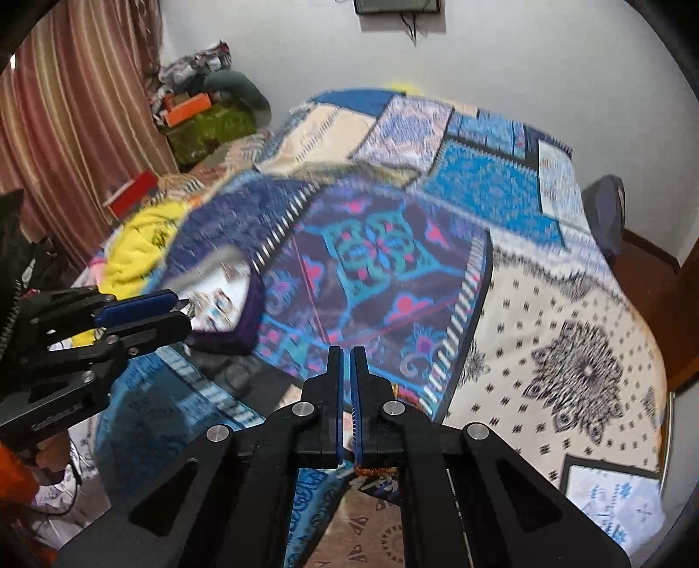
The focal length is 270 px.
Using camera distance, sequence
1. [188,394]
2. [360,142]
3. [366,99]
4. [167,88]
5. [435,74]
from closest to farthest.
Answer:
[188,394] < [360,142] < [366,99] < [435,74] < [167,88]

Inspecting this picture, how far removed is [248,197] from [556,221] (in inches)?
19.70

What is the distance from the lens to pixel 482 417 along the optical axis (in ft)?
0.497

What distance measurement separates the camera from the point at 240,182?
383 mm

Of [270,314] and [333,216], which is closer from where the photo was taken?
[270,314]

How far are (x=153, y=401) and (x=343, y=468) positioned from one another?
16.8cm

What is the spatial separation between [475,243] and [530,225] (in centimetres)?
19.8

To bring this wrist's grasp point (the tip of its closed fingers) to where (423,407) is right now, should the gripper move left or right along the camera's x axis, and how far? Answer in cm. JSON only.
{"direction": "right", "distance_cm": 5.8}

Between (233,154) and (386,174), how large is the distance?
871 millimetres

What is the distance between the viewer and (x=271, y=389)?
0.627 ft

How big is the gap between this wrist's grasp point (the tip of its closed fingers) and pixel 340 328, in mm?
92

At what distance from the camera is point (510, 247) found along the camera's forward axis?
0.260 meters

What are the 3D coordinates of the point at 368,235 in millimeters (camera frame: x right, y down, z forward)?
(26, -51, 251)

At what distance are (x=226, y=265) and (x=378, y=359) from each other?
0.165 meters

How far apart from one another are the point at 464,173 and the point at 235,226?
0.419m

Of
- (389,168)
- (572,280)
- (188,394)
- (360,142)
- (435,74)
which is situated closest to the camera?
(188,394)

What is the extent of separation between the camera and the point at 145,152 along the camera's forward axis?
4.163 ft

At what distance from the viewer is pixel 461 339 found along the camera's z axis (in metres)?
0.198

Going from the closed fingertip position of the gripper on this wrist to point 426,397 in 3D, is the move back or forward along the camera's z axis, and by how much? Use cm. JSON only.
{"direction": "forward", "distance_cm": 4.9}

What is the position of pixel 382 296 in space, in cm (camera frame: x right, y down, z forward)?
(3.4, 0.6, 22.2)

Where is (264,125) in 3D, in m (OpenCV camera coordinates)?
(-0.520, -1.110, 1.539)

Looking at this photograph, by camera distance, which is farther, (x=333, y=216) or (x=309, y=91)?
(x=309, y=91)

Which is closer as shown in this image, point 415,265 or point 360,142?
point 415,265

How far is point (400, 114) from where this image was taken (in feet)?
1.837

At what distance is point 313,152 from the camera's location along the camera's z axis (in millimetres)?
532

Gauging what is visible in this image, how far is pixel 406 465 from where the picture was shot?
5.5 centimetres

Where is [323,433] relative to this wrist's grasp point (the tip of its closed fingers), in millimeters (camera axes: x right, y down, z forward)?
(-6, 6, -58)
